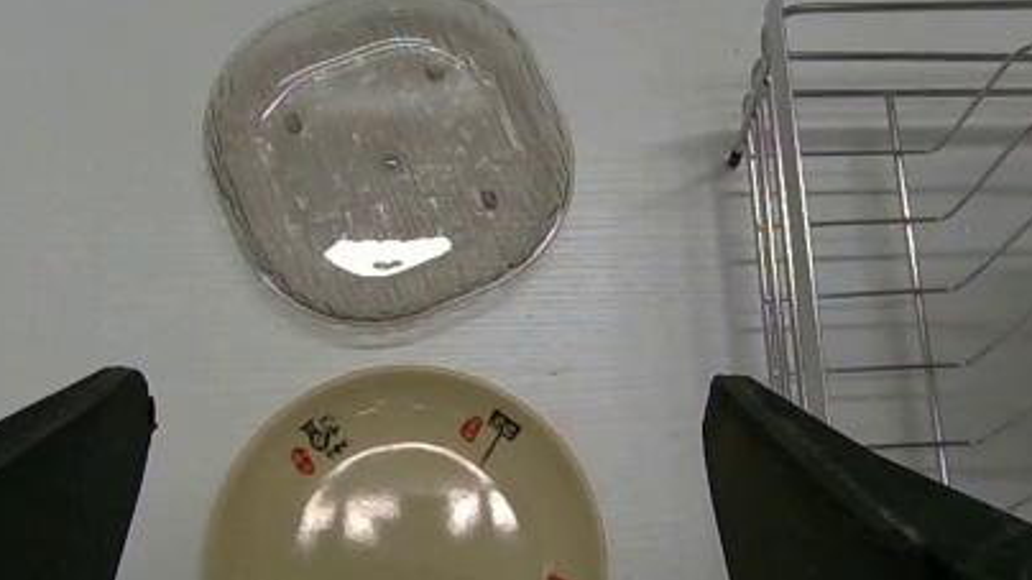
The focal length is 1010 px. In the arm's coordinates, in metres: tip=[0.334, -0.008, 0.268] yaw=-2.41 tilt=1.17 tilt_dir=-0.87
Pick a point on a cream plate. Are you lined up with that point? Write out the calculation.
Cream plate: pixel (404, 565)
Going straight down, the gripper lands at: (399, 505)
Error right in the image ≈ 0.002 m
Error up in the image ≈ -0.023 m
Image right, in the arm's axes = (cos(yaw), sin(yaw)) = (cos(-2.41), sin(-2.41)) = (-0.744, -0.668)
Image up, in the arm's axes = (-sin(yaw), cos(yaw)) = (0.668, -0.744)
Move = error right × image right + error up × image up = 0.002 × (-0.744, -0.668) + (-0.023) × (0.668, -0.744) = (-0.017, 0.016) m
Goal = tip + move = (0.334, -0.008) + (-0.017, 0.016) = (0.317, 0.008) m
Length of the move = √((-0.017)² + 0.016²) = 0.023 m
Lined up (within 0.02 m)? 0.023 ≥ 0.02, so no
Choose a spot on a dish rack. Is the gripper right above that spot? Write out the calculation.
Dish rack: pixel (1017, 159)
Going straight down, the gripper lands at: (399, 505)
Error right in the image ≈ 0.274 m
Error up in the image ≈ 0.152 m
Image right, in the arm's axes = (cos(yaw), sin(yaw)) = (cos(-2.41), sin(-2.41)) = (-0.744, -0.668)
Image up, in the arm's axes = (-sin(yaw), cos(yaw)) = (0.668, -0.744)
Move = error right × image right + error up × image up = 0.274 × (-0.744, -0.668) + 0.152 × (0.668, -0.744) = (-0.102, -0.296) m
Goal = tip + move = (0.334, -0.008) + (-0.102, -0.296) = (0.232, -0.304) m
Length of the move = √((-0.102)² + (-0.296)²) = 0.313 m
Lined up (within 0.02 m)? 0.313 ≥ 0.02, so no
